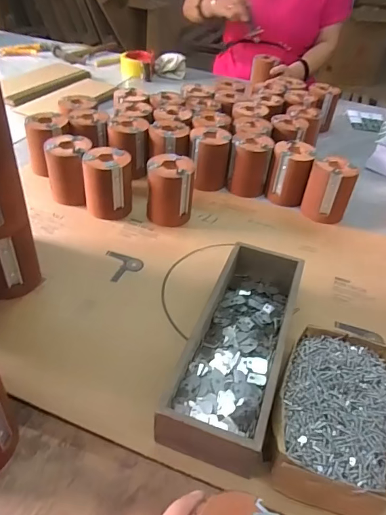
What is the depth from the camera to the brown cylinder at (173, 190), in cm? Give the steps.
Opposite edges: (171, 153), (170, 227)
Actual size parallel to the image plane ≈ 12.6 cm
Size in the image = √((171 − 170)² + (227 − 153)²) = 74 px
Focal length ≈ 390 px
Depth = focal length × actual size ÷ size in the image = 390 × 12.6 ÷ 74 = 66.4 cm
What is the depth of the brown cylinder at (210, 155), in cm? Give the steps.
Opposite edges: (210, 127), (208, 191)
Actual size parallel to the image plane ≈ 12.6 cm
Size in the image = √((210 − 208)² + (191 − 127)²) = 64 px
Depth = focal length × actual size ÷ size in the image = 390 × 12.6 ÷ 64 = 76.8 cm
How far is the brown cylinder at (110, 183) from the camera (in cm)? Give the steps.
Opposite edges: (106, 146), (107, 220)
Actual size parallel to the image plane ≈ 12.6 cm
Size in the image = √((107 − 106)² + (220 − 146)²) = 74 px
Depth = focal length × actual size ÷ size in the image = 390 × 12.6 ÷ 74 = 66.4 cm
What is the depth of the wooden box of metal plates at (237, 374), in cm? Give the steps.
Opposite edges: (262, 248), (202, 461)
Actual size parallel to the image plane ≈ 26.7 cm
Size in the image = √((262 − 202)² + (461 − 248)²) = 221 px
Depth = focal length × actual size ÷ size in the image = 390 × 26.7 ÷ 221 = 47.1 cm
